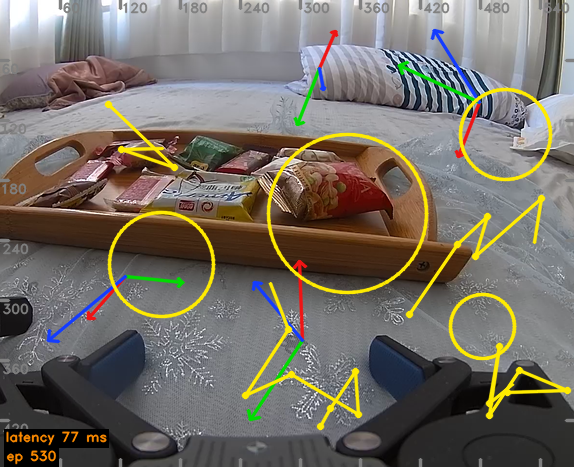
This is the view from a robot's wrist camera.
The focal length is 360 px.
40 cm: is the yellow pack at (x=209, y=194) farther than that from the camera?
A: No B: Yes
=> A: No
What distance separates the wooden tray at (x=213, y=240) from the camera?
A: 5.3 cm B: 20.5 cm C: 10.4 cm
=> B: 20.5 cm
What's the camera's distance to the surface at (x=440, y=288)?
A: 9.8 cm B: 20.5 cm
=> B: 20.5 cm
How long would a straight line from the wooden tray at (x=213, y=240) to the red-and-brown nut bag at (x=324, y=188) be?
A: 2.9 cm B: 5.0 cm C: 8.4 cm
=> C: 8.4 cm
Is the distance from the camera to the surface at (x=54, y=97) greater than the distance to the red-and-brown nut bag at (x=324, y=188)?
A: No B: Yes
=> B: Yes
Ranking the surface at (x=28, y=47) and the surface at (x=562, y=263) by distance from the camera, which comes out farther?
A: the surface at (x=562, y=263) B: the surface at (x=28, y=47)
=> B: the surface at (x=28, y=47)
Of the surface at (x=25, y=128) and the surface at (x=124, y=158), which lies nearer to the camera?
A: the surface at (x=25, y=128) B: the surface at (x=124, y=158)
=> B: the surface at (x=124, y=158)
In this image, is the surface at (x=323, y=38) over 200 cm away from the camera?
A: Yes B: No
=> B: No
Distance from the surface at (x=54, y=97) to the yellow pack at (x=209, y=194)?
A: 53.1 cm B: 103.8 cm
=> B: 103.8 cm
